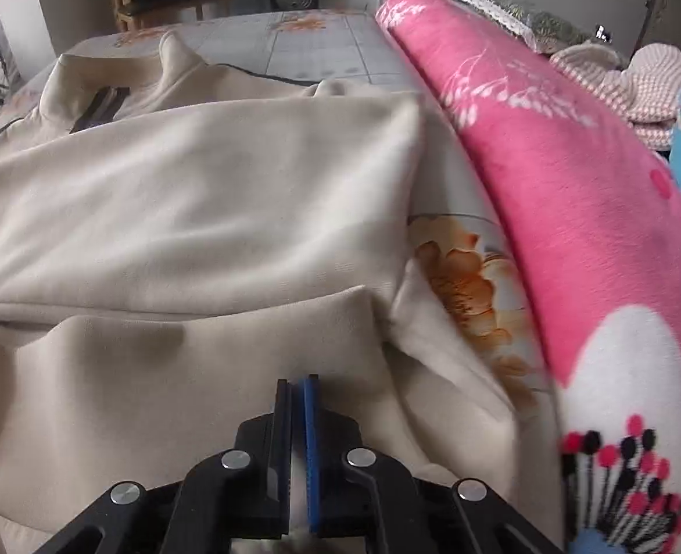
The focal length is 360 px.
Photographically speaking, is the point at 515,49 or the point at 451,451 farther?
the point at 515,49

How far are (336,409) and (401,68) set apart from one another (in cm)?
33.3

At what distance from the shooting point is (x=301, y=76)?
304 millimetres

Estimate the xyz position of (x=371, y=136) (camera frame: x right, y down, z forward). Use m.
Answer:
(0.021, -0.086, 0.207)

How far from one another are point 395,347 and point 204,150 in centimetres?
15.3

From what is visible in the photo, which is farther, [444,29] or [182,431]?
[444,29]

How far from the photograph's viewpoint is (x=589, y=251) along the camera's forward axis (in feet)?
0.54

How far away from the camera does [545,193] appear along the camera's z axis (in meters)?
0.20

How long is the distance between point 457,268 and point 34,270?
0.21 m

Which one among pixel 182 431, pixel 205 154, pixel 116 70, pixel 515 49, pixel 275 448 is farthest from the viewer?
pixel 515 49

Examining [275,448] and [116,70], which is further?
[116,70]

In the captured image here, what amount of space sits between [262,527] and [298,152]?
181 mm

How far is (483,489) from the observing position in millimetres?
65

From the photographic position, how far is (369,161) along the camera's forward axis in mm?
183

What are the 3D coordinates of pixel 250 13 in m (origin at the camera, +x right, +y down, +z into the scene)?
(-0.388, -1.317, 1.374)

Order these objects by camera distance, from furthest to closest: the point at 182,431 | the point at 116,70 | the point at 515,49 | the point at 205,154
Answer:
the point at 515,49 → the point at 116,70 → the point at 205,154 → the point at 182,431

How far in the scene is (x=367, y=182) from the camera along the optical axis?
0.17m

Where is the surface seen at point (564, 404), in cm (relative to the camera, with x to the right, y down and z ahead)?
(10.6, 5.6, 13.5)

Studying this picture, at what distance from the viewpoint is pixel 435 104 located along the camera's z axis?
27.8 centimetres

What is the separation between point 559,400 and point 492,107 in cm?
23.7

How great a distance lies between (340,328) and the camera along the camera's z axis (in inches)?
4.67

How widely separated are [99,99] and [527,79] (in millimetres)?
427

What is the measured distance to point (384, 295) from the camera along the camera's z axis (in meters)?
0.13
